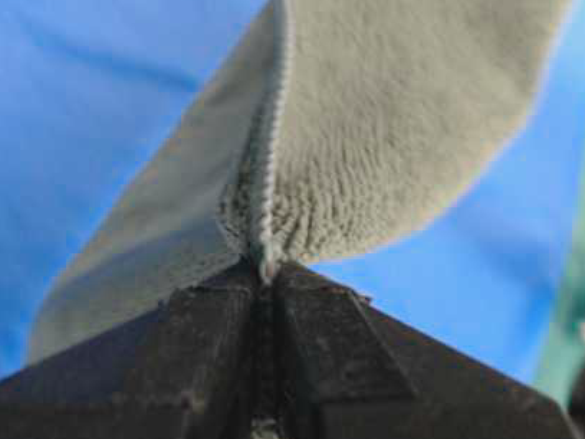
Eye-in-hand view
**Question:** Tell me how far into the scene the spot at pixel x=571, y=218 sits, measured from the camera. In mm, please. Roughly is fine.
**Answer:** 783 millimetres.

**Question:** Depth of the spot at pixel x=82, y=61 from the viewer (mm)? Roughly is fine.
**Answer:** 640 millimetres.

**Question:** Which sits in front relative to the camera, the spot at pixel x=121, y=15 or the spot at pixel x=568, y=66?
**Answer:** The spot at pixel x=121, y=15.

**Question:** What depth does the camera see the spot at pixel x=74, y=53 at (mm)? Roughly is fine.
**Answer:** 639 millimetres.

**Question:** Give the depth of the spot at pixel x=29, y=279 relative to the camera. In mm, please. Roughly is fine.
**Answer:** 611 millimetres.

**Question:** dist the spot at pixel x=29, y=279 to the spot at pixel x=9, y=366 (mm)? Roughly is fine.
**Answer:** 59 millimetres.

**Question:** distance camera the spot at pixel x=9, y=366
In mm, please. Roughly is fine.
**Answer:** 596 millimetres.

